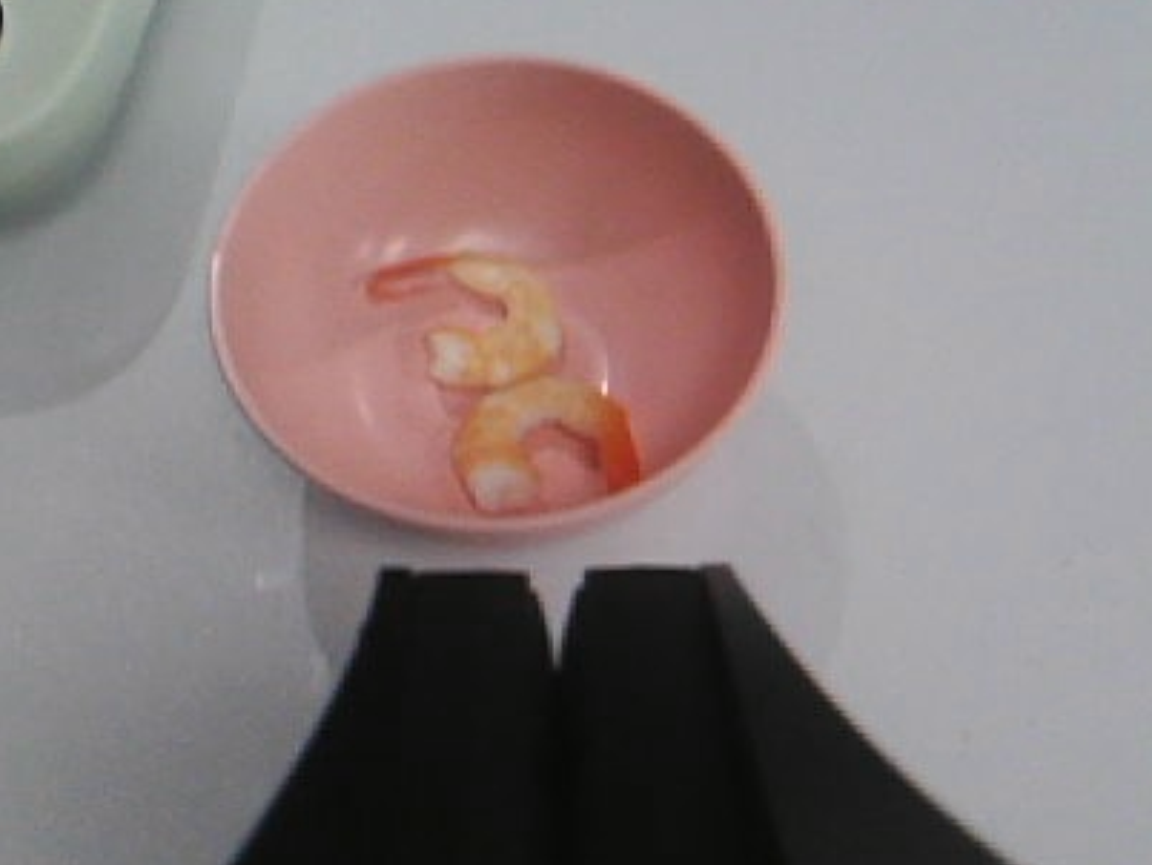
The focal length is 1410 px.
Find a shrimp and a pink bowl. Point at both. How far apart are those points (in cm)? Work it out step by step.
Shrimp: pixel (497, 471), depth ≈ 35.1 cm
Pink bowl: pixel (560, 167), depth ≈ 37.8 cm
Offset across the image ≈ 8.0 cm
Depth offset = 37.8 - 35.1 = 2.7 cm
Straight-line distance = √(offset across the image² + depth offset²) = √(8.0² + 2.7²) = 8.4 cm
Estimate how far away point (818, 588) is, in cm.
34.9
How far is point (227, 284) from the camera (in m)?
0.331
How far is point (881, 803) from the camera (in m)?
0.081
